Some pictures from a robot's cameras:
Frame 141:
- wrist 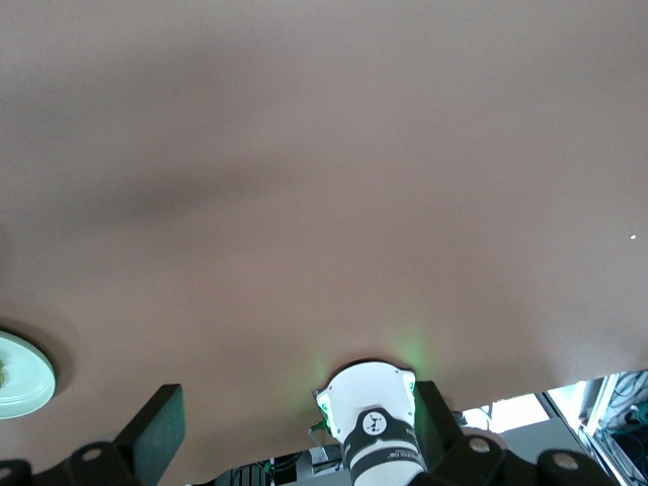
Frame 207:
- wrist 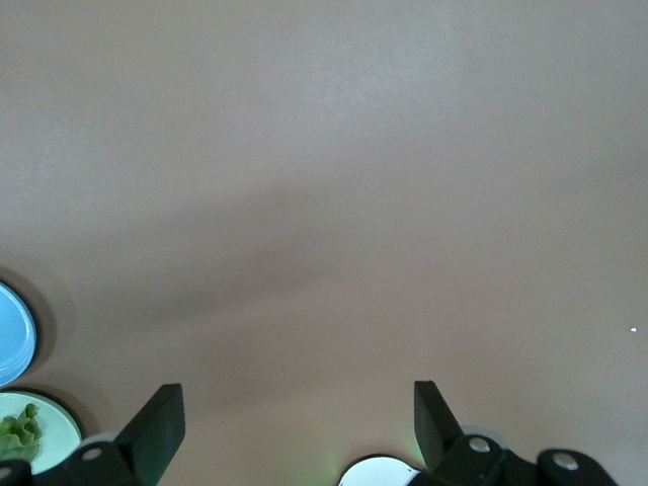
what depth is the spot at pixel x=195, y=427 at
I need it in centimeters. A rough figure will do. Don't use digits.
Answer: Sixty-six centimetres
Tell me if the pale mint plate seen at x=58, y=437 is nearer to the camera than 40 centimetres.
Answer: No
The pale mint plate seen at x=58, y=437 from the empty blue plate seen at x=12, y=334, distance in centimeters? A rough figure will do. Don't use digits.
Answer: Nineteen centimetres
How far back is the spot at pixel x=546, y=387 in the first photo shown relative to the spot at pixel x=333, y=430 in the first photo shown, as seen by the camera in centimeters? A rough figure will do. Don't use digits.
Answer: Seventeen centimetres
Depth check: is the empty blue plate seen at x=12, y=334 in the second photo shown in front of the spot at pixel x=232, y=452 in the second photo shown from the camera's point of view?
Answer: Yes
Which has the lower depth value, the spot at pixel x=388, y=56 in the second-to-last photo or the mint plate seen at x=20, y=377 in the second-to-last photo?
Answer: The spot at pixel x=388, y=56 in the second-to-last photo
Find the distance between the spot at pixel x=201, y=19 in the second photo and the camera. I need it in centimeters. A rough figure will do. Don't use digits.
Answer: Fifty centimetres
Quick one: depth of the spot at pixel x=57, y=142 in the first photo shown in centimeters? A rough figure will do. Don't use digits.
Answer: Forty-three centimetres
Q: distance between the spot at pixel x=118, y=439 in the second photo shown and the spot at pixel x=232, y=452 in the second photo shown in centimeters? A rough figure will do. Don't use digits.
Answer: Sixty-five centimetres
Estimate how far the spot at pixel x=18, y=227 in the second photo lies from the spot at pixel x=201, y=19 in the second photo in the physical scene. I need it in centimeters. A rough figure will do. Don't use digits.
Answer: Forty centimetres
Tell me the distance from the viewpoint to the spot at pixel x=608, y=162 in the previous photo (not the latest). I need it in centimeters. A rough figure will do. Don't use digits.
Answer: Fifty-four centimetres
